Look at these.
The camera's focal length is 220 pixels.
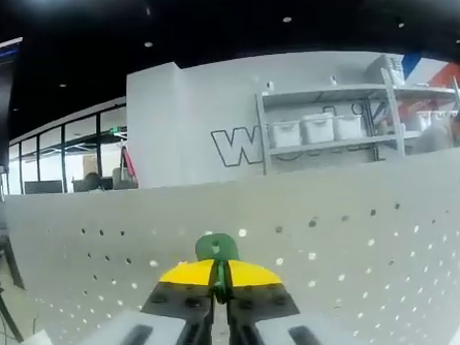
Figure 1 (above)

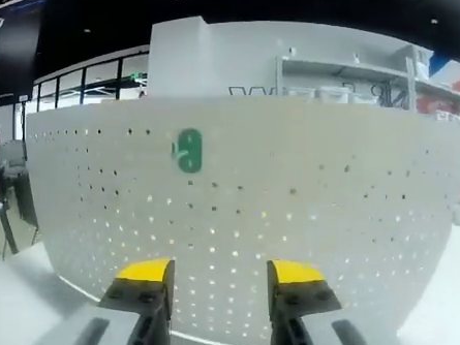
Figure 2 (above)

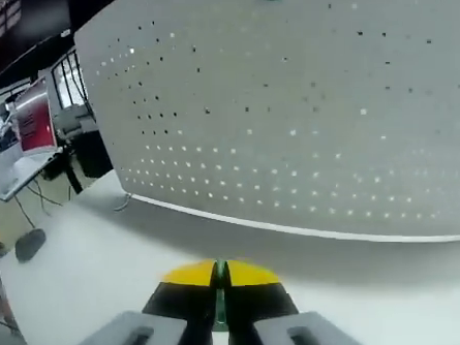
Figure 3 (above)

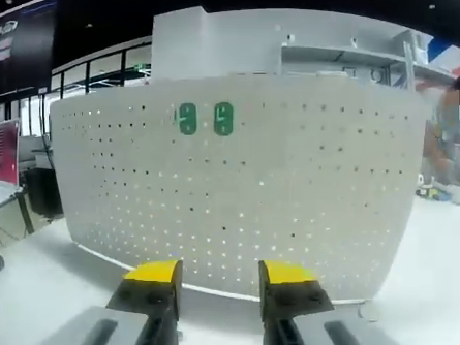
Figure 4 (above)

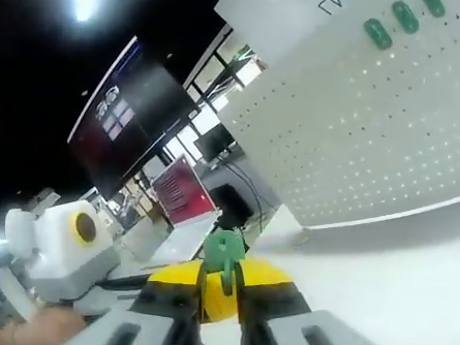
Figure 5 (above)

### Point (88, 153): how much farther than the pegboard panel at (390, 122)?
The gap is 0.53 m.

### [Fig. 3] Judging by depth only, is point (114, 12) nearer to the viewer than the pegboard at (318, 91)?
nope

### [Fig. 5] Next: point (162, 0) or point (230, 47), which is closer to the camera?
The closer one is point (162, 0).

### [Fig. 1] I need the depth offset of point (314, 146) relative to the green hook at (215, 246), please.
It's 1.84 m farther away.

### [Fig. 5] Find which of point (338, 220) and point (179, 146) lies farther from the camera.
Point (179, 146).

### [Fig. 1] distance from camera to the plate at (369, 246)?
Maybe 0.14 m.

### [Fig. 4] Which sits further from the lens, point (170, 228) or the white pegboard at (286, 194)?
Farther: point (170, 228)

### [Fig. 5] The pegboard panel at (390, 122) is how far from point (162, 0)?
Best guess: 2.71 m.

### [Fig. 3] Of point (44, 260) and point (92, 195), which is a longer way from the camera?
Point (92, 195) is the more distant one.

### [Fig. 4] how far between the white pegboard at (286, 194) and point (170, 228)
approx 0.20 m

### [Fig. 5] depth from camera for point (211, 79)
Roughly 4.45 m from the viewpoint.

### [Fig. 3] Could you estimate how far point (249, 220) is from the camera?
Estimated at 0.33 m.

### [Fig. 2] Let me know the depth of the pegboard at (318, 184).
The depth is 0.20 m.

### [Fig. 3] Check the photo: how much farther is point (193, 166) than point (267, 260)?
By about 0.04 m.

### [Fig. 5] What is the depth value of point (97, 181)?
That's 0.83 m.

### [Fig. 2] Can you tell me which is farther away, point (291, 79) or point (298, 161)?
The farther one is point (291, 79).

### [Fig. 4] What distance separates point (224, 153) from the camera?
Roughly 0.30 m from the viewpoint.

